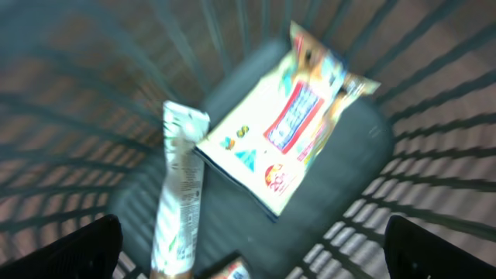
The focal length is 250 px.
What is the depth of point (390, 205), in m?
0.252
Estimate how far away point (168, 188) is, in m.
0.274
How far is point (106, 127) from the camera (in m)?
0.228
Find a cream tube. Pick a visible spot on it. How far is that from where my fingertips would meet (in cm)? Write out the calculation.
Where the fingertips would meet: at (246, 229), depth ≈ 9.5 cm
Cream tube: at (187, 121), depth ≈ 29.6 cm
Ahead = object depth - fingertip depth = 29.6 - 9.5 = 20.1 cm
Right of the fingertips ≈ -7.1 cm
Down from the fingertips ≈ -5.6 cm
Total distance = sqrt(ahead^2 + right^2 + down^2) = sqrt(20.1^2 + (-7.1)^2 + (-5.6)^2) = 22.0 cm
